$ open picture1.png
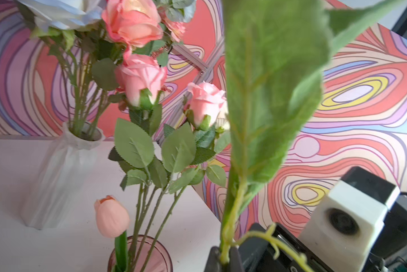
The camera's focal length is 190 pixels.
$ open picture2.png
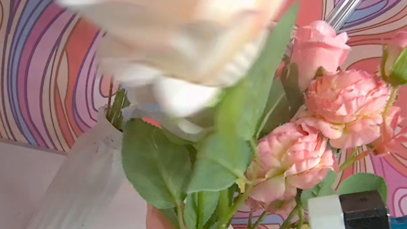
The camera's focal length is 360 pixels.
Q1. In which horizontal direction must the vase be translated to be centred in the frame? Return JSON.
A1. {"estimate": "right"}

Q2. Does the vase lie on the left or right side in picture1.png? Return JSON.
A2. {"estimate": "left"}

